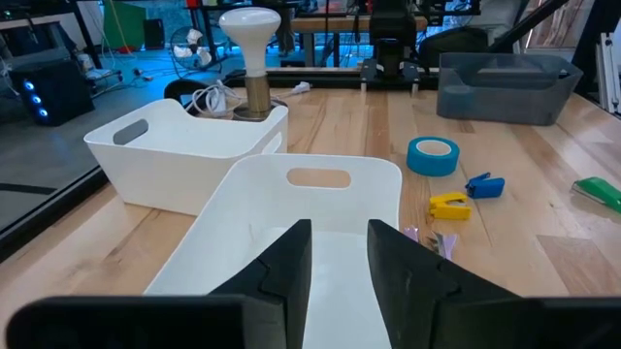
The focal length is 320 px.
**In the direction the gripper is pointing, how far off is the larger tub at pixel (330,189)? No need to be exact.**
16 cm

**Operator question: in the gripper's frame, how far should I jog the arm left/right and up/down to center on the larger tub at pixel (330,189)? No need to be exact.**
right 1 cm and down 5 cm

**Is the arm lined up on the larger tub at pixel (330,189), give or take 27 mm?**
no

